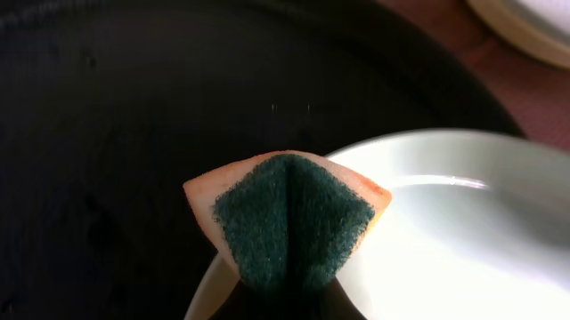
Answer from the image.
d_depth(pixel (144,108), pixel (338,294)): 8 cm.
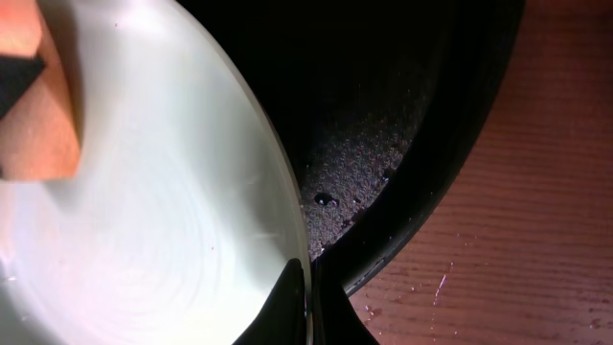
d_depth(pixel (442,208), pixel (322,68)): 2 cm.
